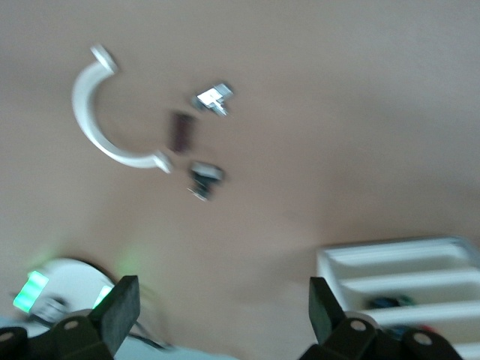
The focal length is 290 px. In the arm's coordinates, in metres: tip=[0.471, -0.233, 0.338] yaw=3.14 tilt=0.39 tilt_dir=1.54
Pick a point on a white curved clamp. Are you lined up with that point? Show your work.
White curved clamp: at (103, 67)
Where the gripper would land: (237, 124)
Error right in the image ≈ -0.188 m
Error up in the image ≈ 0.093 m
Image right, in the arm's axes = (cos(yaw), sin(yaw)) = (cos(3.14), sin(3.14)) = (-1.000, 0.002)
Image up, in the arm's axes = (-sin(yaw), cos(yaw)) = (-0.002, -1.000)
Move = error right × image right + error up × image up = -0.188 × (-1.000, 0.002) + 0.093 × (-0.002, -1.000) = (0.188, -0.093) m
Goal = tip + move = (0.471, -0.233) + (0.188, -0.093) = (0.659, -0.326) m
Distance to move = √(0.188² + (-0.093)²) = 0.210 m
Lined up (within 0.02 m)? 0.210 ≥ 0.02, so no
